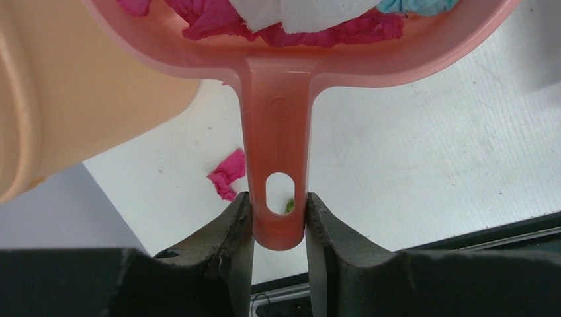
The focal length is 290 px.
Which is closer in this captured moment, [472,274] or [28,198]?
[472,274]

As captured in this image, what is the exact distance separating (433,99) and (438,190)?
0.111 metres

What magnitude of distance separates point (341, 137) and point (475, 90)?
0.149m

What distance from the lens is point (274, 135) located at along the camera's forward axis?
11.2cm

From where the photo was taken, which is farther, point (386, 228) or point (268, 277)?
point (268, 277)

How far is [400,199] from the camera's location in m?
0.364

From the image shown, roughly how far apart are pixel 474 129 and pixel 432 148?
0.148ft

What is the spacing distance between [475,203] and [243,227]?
0.339 m

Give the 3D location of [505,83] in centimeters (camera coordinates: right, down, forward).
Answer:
(22.1, -8.2, 28.5)

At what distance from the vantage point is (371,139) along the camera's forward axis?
1.141 ft

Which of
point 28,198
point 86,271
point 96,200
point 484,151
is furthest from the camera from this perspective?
point 96,200

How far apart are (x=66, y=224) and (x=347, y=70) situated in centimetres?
59.4

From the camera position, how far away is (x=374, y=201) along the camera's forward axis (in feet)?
1.234

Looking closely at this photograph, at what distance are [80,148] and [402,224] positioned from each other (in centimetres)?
36.6

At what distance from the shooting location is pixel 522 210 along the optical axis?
0.323m

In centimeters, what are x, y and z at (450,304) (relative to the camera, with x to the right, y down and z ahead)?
(1.7, 1.5, 3.0)

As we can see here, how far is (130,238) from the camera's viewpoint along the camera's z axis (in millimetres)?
574

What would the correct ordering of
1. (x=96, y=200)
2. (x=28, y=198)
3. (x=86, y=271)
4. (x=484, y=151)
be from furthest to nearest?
(x=96, y=200) → (x=28, y=198) → (x=484, y=151) → (x=86, y=271)

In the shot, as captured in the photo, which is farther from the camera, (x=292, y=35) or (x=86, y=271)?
(x=292, y=35)

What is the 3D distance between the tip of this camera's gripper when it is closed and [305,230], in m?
0.025

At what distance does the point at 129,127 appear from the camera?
292 mm

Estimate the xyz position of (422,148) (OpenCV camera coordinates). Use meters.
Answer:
(0.159, -0.019, 0.333)

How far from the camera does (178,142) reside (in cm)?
44.3

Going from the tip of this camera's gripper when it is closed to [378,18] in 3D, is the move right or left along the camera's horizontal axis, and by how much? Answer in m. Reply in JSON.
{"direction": "right", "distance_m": 0.036}

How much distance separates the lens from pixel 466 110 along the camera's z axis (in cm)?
30.4

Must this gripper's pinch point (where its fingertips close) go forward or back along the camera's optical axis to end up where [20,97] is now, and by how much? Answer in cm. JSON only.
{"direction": "forward", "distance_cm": 2.3}

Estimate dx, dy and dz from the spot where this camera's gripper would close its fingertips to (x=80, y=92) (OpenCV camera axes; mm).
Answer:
(-154, -73, 66)
